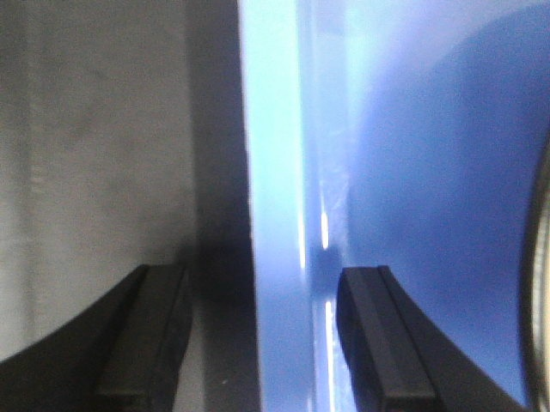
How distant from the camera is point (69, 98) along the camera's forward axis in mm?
123

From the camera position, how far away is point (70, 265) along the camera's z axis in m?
0.129

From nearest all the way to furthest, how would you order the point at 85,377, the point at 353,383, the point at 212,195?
the point at 85,377
the point at 353,383
the point at 212,195

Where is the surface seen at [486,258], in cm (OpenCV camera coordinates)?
(6.8, 2.2, 13.2)

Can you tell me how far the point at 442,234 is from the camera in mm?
130

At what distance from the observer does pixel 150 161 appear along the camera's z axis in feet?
0.432

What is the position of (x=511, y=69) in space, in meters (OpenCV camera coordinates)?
(0.078, -0.038, 0.135)

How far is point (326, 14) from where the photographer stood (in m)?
0.141

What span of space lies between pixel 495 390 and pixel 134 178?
0.349ft

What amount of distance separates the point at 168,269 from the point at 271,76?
5.4 centimetres

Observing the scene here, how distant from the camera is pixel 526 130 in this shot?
13.6 cm

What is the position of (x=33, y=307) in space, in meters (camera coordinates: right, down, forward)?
(-0.067, 0.035, 0.124)

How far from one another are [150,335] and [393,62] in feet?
0.362

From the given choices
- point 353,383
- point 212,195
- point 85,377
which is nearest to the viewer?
point 85,377

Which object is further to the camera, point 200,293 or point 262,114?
point 200,293

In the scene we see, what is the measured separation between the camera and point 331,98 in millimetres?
141

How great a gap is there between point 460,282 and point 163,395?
0.311 feet

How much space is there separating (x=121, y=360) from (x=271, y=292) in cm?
4.1

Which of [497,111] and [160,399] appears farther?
[497,111]

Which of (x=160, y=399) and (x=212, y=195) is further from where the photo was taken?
(x=212, y=195)

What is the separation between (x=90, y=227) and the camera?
0.132 meters

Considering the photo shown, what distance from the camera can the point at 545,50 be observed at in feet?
0.438
